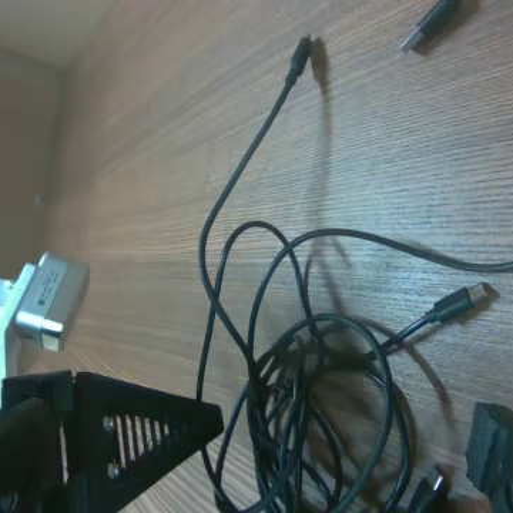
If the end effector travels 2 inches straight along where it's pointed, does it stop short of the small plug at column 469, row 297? yes
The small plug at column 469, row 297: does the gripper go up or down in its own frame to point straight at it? For pointing at the small plug at column 469, row 297, the required vertical shift in the tool frame is down.
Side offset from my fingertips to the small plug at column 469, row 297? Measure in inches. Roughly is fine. Roughly 3 inches to the right for the small plug at column 469, row 297.
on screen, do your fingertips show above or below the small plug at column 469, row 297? In the picture, the fingertips are below the small plug at column 469, row 297.
